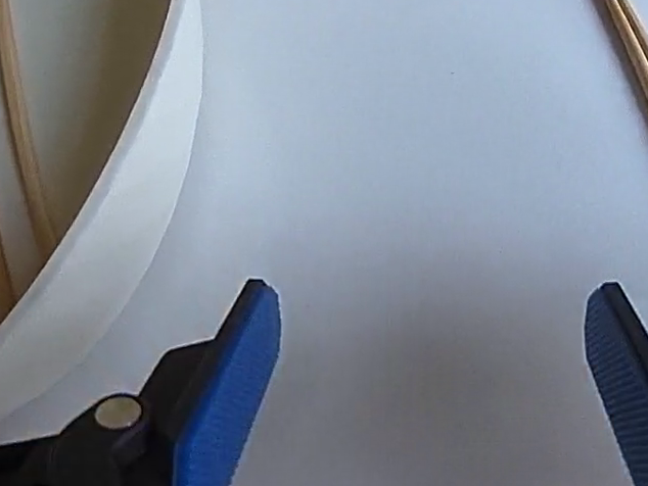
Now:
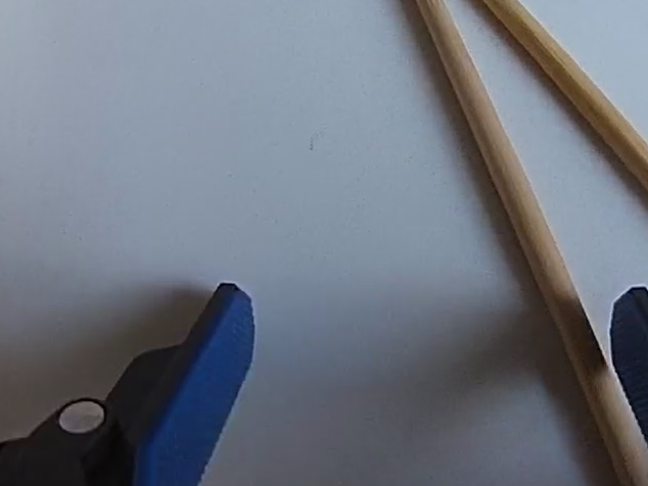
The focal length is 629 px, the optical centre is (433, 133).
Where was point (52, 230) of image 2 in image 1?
[400, 228]
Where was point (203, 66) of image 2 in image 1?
[476, 115]
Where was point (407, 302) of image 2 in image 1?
[627, 239]
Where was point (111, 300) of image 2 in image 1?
[455, 265]
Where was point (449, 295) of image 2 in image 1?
[647, 233]
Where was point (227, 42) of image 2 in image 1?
[487, 99]
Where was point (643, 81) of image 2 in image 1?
out of view
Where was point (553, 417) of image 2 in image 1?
out of view
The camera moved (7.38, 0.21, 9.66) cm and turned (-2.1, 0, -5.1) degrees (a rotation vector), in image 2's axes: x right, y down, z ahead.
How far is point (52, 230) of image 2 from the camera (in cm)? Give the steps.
Same point in image 1: (400, 228)
Lens distortion: too large to triangulate
Depth ≈ 12.5 cm
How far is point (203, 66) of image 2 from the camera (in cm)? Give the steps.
Same point in image 1: (476, 115)
Lens distortion: too large to triangulate
Depth ≈ 14.6 cm
